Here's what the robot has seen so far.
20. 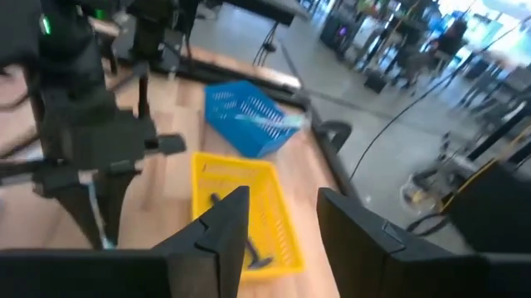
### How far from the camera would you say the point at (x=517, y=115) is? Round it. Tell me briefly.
About 2.6 m.

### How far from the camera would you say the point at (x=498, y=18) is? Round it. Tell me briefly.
Roughly 3.5 m from the viewpoint.

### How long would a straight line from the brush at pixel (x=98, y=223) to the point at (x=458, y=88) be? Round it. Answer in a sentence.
The distance is about 4.8 m.

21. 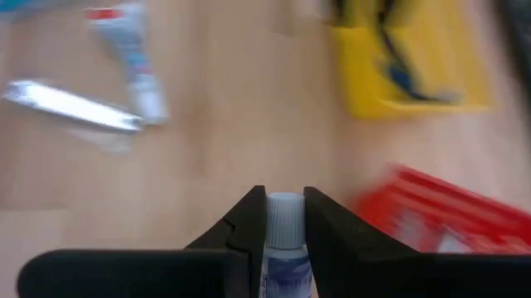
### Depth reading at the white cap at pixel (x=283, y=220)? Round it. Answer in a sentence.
I'd estimate 0.1 m.

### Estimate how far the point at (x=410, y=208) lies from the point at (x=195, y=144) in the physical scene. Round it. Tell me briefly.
Roughly 0.2 m in a straight line.

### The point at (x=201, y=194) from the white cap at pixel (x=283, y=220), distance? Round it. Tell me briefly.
Best guess: 0.1 m.

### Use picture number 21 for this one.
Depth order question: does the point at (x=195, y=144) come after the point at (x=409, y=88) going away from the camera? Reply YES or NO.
NO

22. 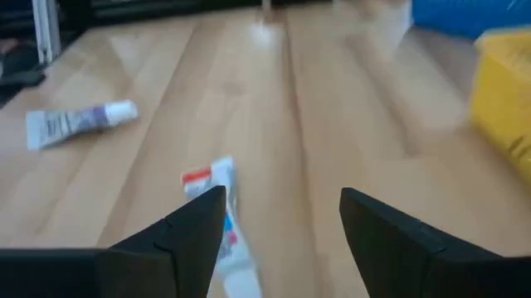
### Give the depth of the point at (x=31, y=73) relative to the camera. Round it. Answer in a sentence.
The depth is 0.3 m.

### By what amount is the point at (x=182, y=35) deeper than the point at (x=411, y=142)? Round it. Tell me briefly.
Estimated 0.2 m.

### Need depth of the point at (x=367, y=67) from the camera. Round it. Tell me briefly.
0.3 m or so.

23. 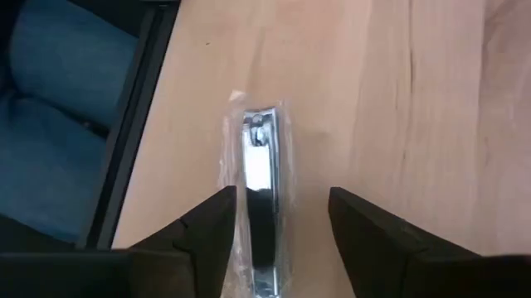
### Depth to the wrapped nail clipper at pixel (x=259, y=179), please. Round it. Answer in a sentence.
I'd estimate 0.1 m.

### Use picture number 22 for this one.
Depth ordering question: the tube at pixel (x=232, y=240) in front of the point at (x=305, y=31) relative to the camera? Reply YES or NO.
YES

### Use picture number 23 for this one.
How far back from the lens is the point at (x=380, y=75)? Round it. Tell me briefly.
Close to 0.1 m.

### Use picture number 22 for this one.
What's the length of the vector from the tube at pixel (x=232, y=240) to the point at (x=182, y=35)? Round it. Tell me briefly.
Best guess: 0.3 m.

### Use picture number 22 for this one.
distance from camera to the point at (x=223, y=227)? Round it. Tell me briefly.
About 0.1 m.

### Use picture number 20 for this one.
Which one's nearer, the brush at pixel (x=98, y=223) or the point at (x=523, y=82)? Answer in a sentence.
The brush at pixel (x=98, y=223) sits closer.

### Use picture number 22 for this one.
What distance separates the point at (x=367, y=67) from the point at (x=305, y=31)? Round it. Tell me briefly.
About 0.1 m apart.

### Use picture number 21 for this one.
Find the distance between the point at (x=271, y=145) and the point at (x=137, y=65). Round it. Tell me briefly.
About 0.1 m apart.

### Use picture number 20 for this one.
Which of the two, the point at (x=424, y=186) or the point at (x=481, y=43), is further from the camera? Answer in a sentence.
It's the point at (x=481, y=43).

